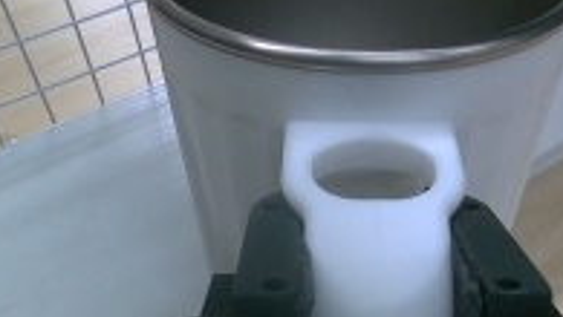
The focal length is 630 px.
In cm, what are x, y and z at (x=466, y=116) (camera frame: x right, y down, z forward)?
(3.1, -0.7, 10.5)

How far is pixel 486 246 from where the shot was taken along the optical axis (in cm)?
8.1

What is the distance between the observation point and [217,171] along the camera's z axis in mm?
141

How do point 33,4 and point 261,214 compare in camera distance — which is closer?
point 261,214

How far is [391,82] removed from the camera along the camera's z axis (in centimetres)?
9.6

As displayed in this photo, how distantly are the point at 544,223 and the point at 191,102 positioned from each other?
0.601 feet

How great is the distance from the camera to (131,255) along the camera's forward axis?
24.0 cm

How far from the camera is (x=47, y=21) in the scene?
39.8 cm

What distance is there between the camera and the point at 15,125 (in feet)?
1.049

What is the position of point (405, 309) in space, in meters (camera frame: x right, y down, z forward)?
(0.016, 0.020, 0.080)

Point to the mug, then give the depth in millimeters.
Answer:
(365, 73), 96 millimeters

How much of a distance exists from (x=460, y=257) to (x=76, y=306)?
7.01 inches

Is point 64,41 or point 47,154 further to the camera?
point 64,41

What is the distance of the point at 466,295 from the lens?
0.252ft

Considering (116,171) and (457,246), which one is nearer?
(457,246)

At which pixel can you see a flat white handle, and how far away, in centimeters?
[373, 275], 8.1 centimeters

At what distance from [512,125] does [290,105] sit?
4.3cm

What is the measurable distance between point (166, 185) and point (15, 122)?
0.346 ft

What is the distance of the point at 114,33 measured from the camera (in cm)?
37.9
